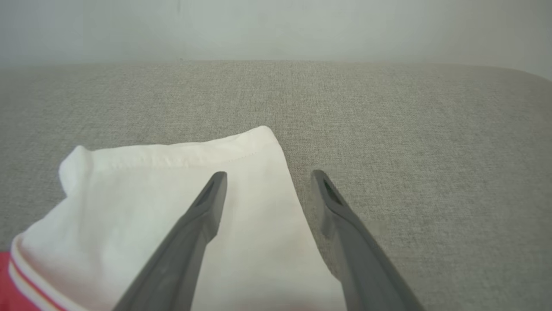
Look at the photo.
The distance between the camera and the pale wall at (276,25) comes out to 29.9 cm.
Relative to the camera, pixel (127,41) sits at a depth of 32.3 cm.
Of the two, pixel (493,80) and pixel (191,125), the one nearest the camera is pixel (191,125).
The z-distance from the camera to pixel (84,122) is 14.7 cm.
